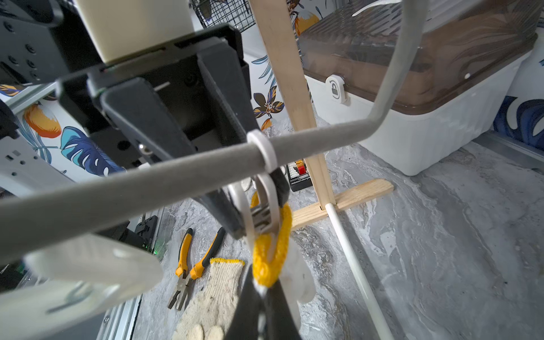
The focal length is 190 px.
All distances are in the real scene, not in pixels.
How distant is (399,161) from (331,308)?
0.824ft

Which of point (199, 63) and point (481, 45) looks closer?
point (199, 63)

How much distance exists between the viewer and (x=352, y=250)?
292mm

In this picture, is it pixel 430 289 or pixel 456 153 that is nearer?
pixel 430 289

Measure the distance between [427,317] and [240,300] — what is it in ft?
0.905

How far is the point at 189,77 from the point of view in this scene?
0.113 m

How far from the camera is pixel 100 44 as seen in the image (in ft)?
0.338

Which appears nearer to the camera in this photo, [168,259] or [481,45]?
[481,45]

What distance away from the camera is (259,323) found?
6.5cm

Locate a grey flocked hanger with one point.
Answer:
(146, 183)

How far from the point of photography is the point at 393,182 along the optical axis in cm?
34.6

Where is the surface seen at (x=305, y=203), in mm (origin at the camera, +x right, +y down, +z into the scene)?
(86, 71, 395)

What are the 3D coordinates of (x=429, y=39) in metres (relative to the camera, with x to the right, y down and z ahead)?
(0.188, -0.134, 0.215)

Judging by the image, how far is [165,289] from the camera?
1.297 feet

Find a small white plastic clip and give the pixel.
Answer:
(264,150)

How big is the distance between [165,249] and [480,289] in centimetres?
55.8

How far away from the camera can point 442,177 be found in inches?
12.41

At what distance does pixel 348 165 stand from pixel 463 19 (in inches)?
10.01

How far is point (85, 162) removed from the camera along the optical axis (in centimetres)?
64.1
